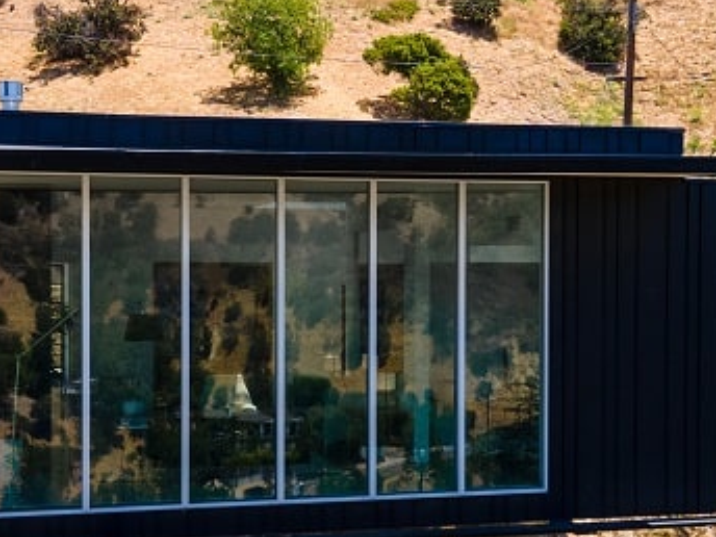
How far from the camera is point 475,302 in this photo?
8427 mm

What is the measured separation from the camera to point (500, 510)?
8468 millimetres

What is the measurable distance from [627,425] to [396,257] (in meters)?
2.49

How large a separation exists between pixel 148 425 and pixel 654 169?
176 inches

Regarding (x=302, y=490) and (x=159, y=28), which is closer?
(x=302, y=490)

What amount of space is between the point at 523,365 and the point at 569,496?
1188mm

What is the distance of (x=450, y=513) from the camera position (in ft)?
27.4

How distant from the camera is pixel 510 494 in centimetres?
848

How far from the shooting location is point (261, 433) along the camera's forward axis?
26.4ft

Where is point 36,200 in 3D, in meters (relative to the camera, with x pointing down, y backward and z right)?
(-0.50, -7.78, -2.40)

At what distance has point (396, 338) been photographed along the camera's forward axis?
8237 millimetres

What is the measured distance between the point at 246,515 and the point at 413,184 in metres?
2.94

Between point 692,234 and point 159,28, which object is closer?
point 692,234

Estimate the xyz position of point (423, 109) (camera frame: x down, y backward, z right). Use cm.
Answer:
(-493, -3197, 205)

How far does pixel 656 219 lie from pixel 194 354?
4.06 m

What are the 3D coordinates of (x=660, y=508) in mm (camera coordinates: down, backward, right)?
(2082, -8729, 2625)

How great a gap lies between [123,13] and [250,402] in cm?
3159

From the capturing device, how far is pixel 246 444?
8.03 metres

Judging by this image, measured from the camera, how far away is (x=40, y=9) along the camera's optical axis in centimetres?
3818

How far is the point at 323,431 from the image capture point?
8154mm
